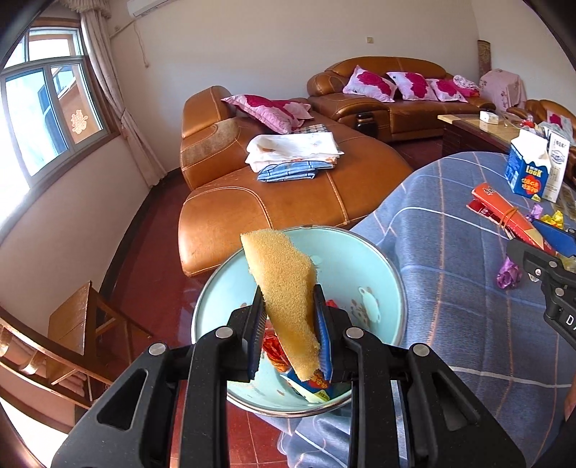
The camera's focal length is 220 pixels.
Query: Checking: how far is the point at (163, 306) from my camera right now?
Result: 105.2 cm
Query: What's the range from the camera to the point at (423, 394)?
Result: 4.3 cm
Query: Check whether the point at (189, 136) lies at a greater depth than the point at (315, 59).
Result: No
